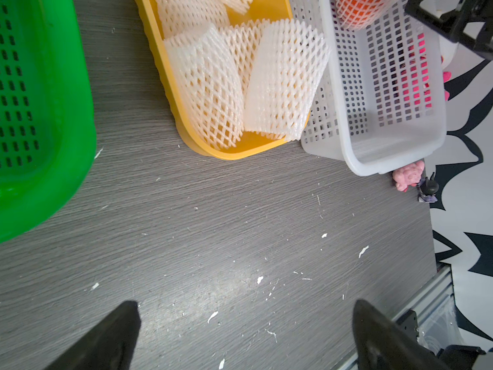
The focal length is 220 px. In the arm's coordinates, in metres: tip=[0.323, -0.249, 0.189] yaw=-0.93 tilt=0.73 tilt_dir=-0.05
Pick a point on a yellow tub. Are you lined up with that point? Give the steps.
Yellow tub: at (257, 12)
Where the gripper would land, going straight down: (163, 248)
Offset right in the picture ≈ 0.092 m
Offset up in the picture ≈ 0.257 m
Picture right, in the arm's axes = (cos(yaw), sin(yaw)) = (cos(-0.93), sin(-0.93)) = (0.598, -0.802)
Picture up, in the arm's axes = (-sin(yaw), cos(yaw)) = (0.802, 0.598)
Move = offset right × picture right + offset up × picture up = 0.092 × (0.598, -0.802) + 0.257 × (0.802, 0.598) = (0.261, 0.080) m
New position = tip + move = (0.323, -0.249) + (0.261, 0.080) = (0.584, -0.169) m
Length of the move = √(0.261² + 0.080²) = 0.273 m
Lined up (within 0.02 m)? 0.273 ≥ 0.02, so no
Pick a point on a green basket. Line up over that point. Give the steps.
Green basket: at (7, 134)
Where the gripper would land, going straight down: (163, 248)
Offset right in the picture ≈ -0.127 m
Offset up in the picture ≈ 0.099 m
Picture right, in the arm's axes = (cos(yaw), sin(yaw)) = (cos(-0.93), sin(-0.93)) = (0.598, -0.802)
Picture up, in the arm's axes = (-sin(yaw), cos(yaw)) = (0.802, 0.598)
Move = offset right × picture right + offset up × picture up = -0.127 × (0.598, -0.802) + 0.099 × (0.802, 0.598) = (0.003, 0.161) m
New position = tip + move = (0.323, -0.249) + (0.003, 0.161) = (0.326, -0.088) m
Length of the move = √(0.003² + 0.161²) = 0.161 m
Lined up before moving (within 0.02 m)? 0.161 ≥ 0.02, so no
